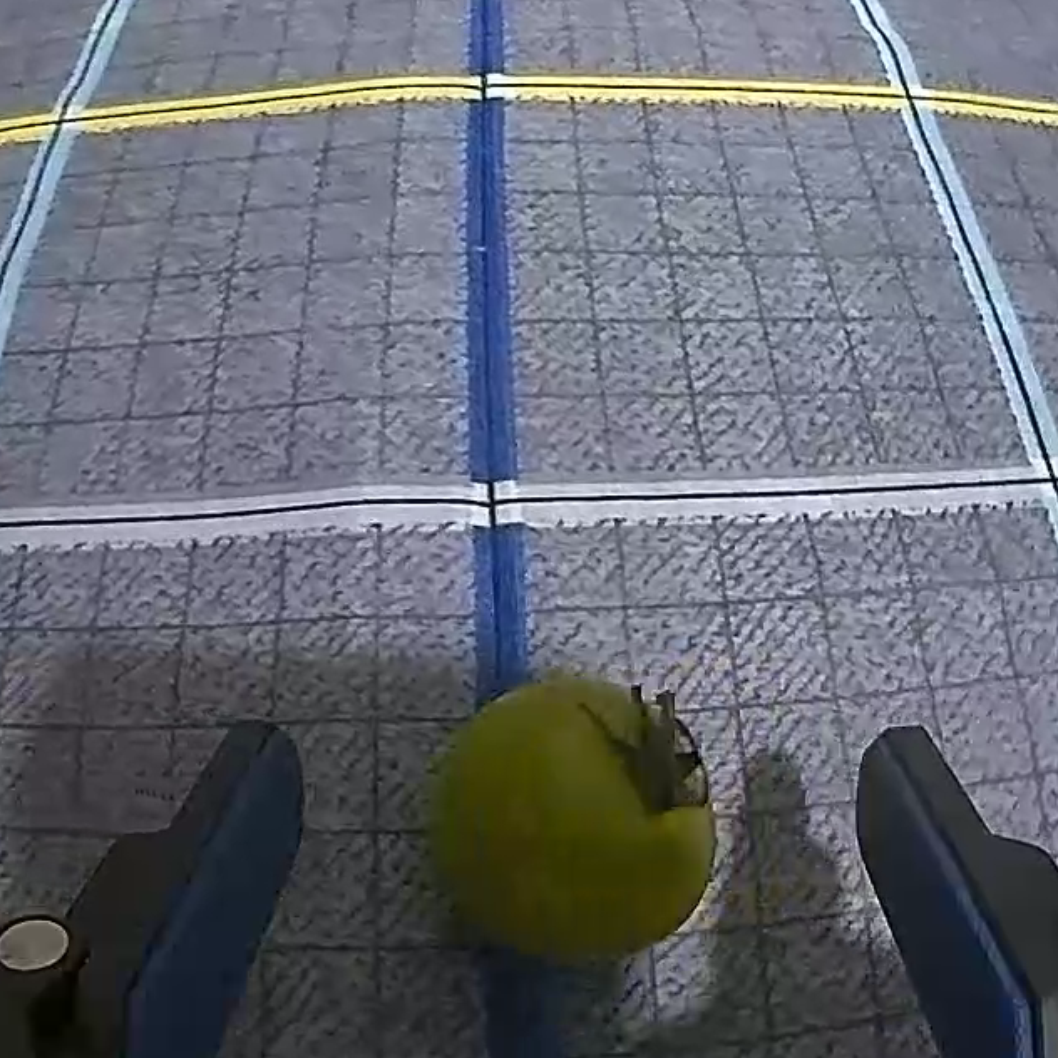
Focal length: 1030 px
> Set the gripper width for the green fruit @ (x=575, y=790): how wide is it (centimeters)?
3.3
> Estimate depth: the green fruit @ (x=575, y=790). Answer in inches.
4.4
